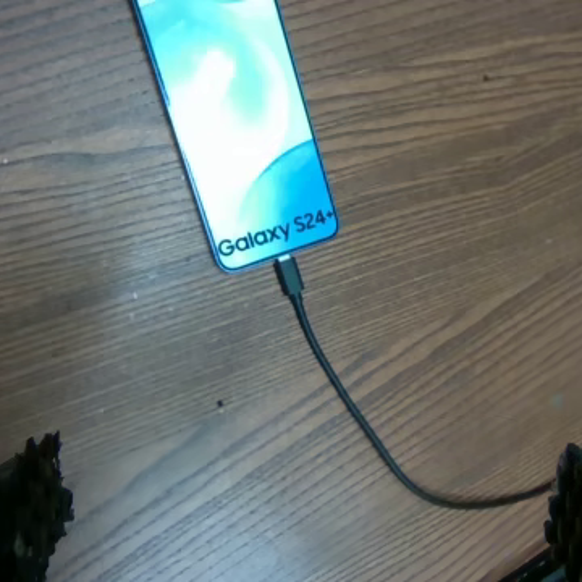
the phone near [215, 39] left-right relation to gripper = Left.
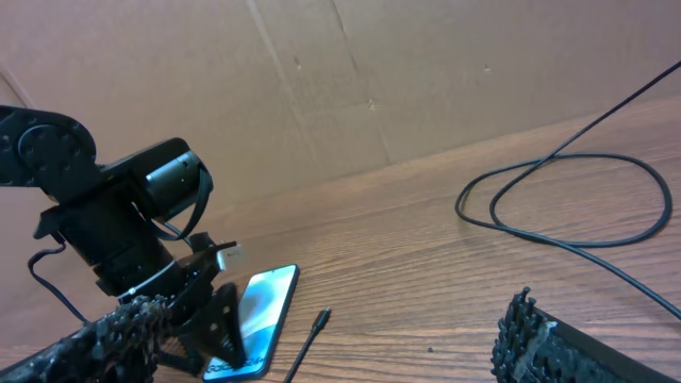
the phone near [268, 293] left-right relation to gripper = Left.
